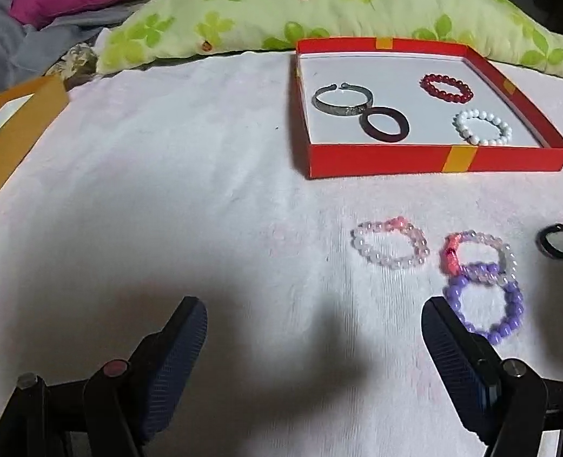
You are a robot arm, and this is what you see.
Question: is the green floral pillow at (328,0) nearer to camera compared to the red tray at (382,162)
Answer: no

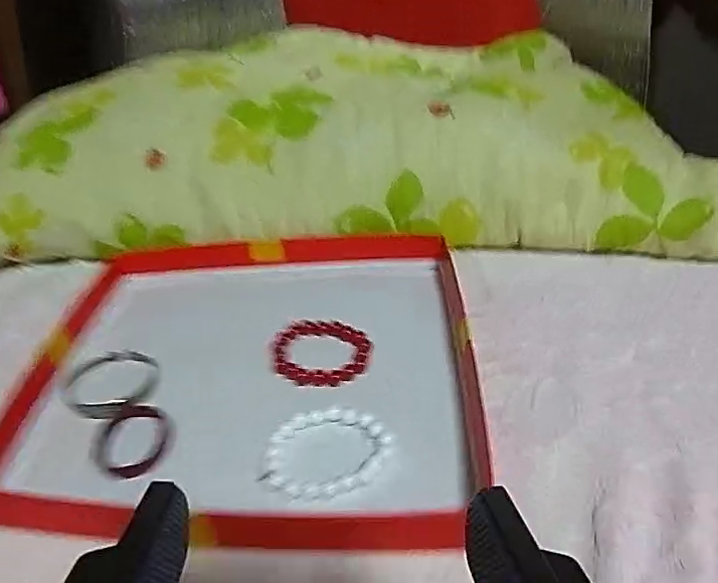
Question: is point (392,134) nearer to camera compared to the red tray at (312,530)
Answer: no

